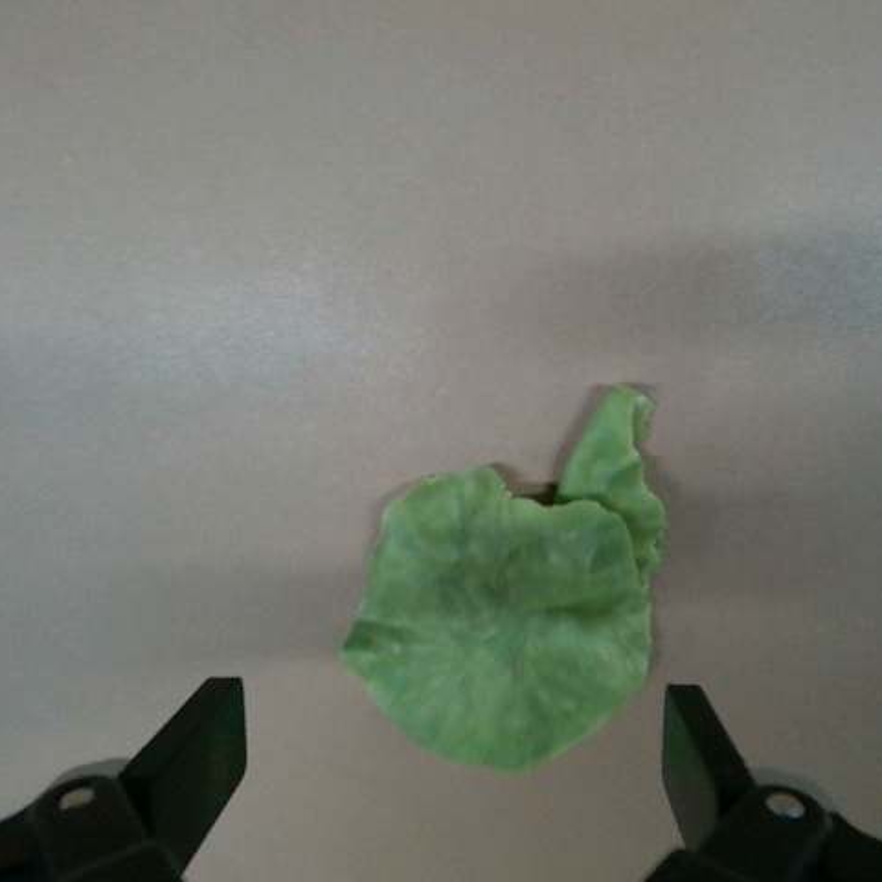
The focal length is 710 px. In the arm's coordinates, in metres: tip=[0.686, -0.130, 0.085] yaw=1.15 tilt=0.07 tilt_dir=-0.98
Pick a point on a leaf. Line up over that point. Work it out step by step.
Leaf: pixel (500, 634)
Spot straight below the gripper: (479, 593)
Gap right in the image ≈ 0.007 m
Gap up in the image ≈ -0.016 m
Image right, in the arm's axes = (cos(yaw), sin(yaw)) = (cos(1.15), sin(1.15)) = (0.408, 0.913)
Image up, in the arm's axes = (-sin(yaw), cos(yaw)) = (-0.913, 0.408)
Move = gap right · image right + gap up · image up = 0.007 · (0.408, 0.913) + (-0.016) · (-0.913, 0.408) = (0.017, 0.000) m
New position = tip + move = (0.686, -0.130) + (0.017, 0.000) = (0.703, -0.130) m
Distance to move = √(0.017² + 0.000²) = 0.017 m
Lined up already (within 0.02 m)? 0.017 < 0.02, so yes
